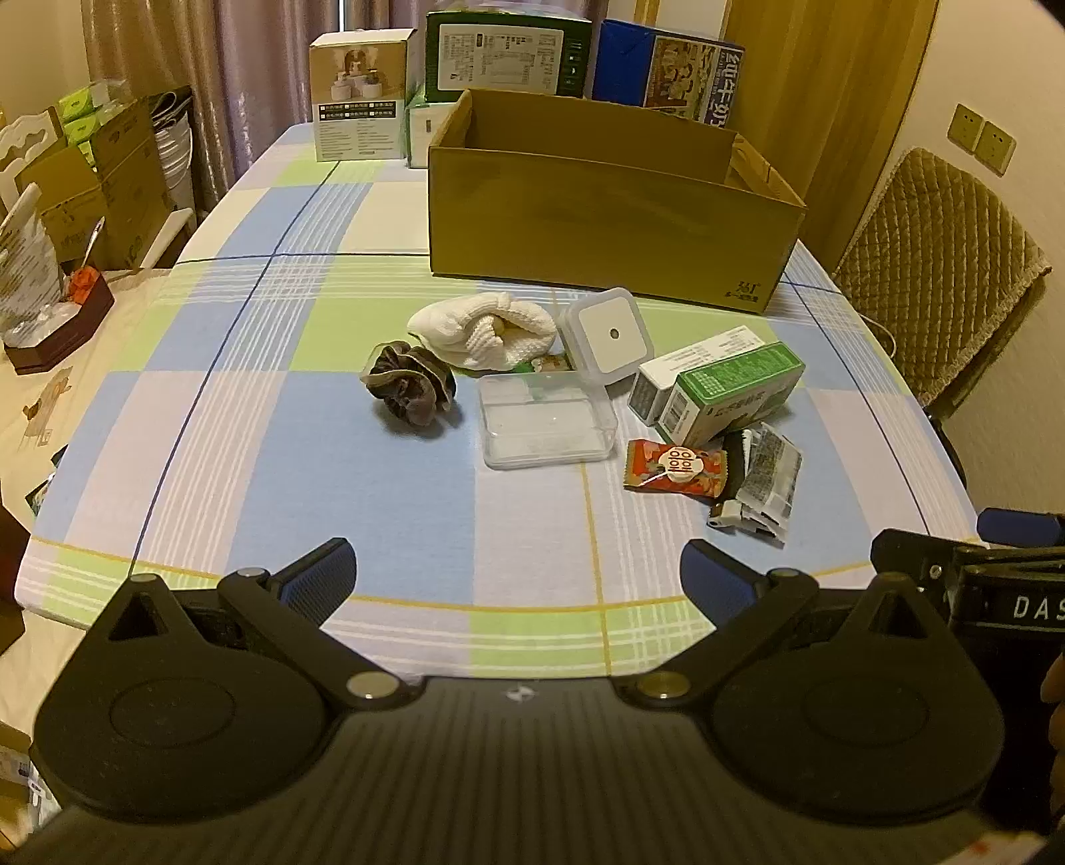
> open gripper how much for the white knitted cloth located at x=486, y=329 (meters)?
0.055 m
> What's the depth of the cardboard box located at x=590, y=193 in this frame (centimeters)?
36.9 cm
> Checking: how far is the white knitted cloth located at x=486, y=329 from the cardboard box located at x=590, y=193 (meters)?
0.148 m
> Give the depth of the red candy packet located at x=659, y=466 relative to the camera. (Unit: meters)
0.312 m
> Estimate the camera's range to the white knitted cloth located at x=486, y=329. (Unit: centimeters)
33.6 cm
